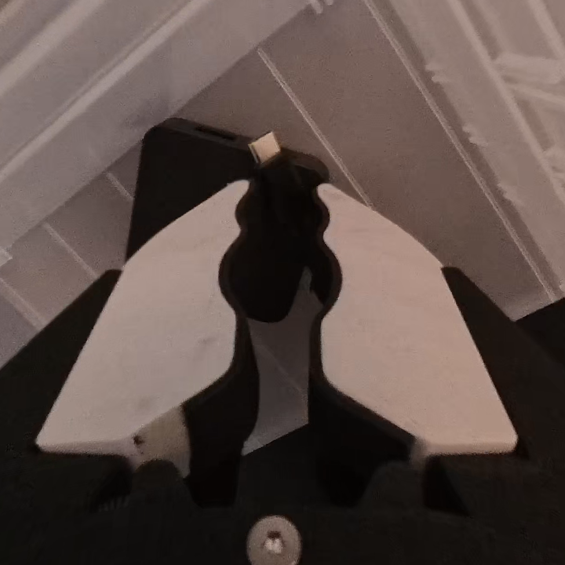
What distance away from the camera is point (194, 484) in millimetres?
200

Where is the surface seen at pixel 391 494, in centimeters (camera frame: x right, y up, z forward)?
(1.3, -2.5, 6.2)

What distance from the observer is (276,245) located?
6.05 inches

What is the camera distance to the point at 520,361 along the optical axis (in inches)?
3.07

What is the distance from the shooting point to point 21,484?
2.47 inches

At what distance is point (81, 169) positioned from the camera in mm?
151

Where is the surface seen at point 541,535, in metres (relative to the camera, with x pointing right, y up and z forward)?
(0.030, -0.029, 0.059)

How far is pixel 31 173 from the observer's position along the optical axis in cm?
13.5

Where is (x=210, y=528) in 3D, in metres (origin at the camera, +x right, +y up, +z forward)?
(-0.008, -0.026, 0.055)

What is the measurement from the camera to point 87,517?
0.056m

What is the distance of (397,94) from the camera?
0.142 m

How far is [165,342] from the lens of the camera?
80 millimetres
